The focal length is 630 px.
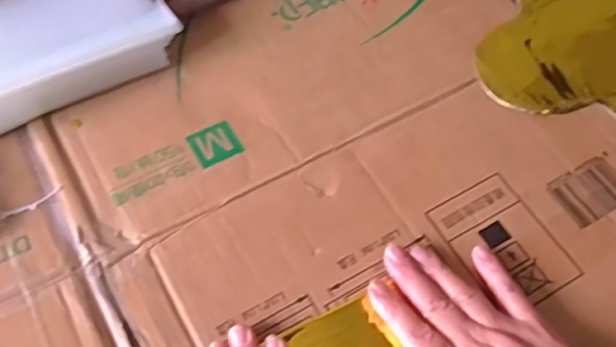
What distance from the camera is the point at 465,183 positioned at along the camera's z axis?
0.45 m

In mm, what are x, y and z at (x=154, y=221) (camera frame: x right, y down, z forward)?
(-103, 32, 432)

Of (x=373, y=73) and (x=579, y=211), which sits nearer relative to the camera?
(x=579, y=211)

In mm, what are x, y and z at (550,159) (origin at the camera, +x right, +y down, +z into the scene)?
(178, -10, 459)

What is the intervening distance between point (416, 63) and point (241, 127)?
0.15 m

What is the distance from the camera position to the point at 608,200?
1.451ft

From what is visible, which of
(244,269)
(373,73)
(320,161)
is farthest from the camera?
(373,73)

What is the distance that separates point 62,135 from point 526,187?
341mm

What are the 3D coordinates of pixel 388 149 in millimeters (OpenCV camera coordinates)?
(59, -17, 461)

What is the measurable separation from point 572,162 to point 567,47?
0.341ft

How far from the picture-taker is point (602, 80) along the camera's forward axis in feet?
1.62

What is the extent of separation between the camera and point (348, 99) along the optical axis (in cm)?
48.7

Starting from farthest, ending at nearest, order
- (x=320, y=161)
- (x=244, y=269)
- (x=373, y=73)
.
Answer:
(x=373, y=73) > (x=320, y=161) > (x=244, y=269)

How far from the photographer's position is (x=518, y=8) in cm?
54.0

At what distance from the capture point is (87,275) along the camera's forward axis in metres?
0.41

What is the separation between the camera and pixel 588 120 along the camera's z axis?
1.568 ft

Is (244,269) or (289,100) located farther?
(289,100)

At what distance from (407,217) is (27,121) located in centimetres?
29.3

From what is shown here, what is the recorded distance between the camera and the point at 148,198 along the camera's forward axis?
0.44 metres

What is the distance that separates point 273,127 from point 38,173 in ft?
0.56

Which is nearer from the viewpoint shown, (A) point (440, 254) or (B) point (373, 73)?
(A) point (440, 254)

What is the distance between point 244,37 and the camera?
21.04 inches

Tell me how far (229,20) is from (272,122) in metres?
0.12
